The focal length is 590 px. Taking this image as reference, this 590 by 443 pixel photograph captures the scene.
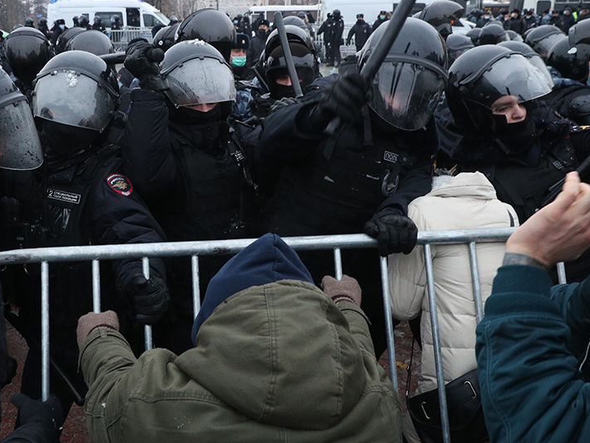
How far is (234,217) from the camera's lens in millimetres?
3047

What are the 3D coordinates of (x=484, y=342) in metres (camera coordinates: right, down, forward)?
(0.44, 0.29, 1.45)

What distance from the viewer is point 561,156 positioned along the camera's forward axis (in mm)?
3277

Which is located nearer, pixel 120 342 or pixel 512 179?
pixel 120 342

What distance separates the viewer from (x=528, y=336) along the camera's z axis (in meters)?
1.39

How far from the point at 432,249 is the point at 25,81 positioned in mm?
4815

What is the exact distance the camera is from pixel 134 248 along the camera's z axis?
2.19 meters

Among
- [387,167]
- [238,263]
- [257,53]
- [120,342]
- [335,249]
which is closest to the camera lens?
[238,263]

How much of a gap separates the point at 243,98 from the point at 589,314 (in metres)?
3.85

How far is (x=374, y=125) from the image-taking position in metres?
2.81

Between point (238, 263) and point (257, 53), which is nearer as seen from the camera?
point (238, 263)

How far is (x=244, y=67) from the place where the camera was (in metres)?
7.35

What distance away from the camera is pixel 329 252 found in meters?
3.00

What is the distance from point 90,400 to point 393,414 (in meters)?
0.79

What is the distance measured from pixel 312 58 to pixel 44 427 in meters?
4.44

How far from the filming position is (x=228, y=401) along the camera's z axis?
1.23 metres

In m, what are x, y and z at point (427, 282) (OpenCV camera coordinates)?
(0.52, 0.24, 2.40)

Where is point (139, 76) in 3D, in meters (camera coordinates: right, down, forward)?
(-0.79, -0.74, 2.93)

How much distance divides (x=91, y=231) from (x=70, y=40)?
448 cm

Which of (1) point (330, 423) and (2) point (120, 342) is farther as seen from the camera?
(2) point (120, 342)

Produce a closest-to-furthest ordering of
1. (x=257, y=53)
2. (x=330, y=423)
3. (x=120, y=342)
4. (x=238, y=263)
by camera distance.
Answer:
1. (x=330, y=423)
2. (x=238, y=263)
3. (x=120, y=342)
4. (x=257, y=53)

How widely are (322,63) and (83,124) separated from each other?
22.4 meters

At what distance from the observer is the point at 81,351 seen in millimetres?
1826
